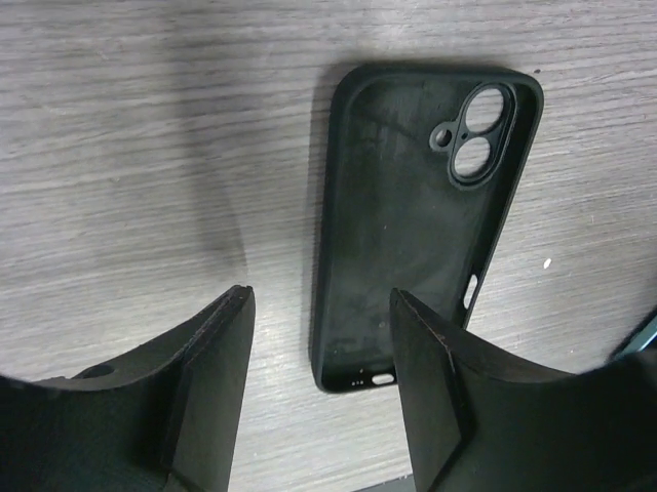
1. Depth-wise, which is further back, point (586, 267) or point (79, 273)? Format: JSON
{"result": "point (586, 267)"}
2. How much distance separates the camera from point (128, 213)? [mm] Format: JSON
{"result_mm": 132}
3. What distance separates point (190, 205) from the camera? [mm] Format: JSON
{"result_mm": 136}
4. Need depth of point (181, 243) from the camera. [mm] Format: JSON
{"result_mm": 143}
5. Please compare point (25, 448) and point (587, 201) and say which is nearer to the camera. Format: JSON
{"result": "point (25, 448)"}
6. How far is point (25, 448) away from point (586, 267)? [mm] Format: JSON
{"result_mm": 244}
